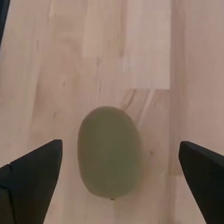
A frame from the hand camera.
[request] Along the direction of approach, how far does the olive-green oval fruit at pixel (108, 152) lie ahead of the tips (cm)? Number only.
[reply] 3.0
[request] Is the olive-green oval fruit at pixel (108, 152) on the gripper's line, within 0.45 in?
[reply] nope
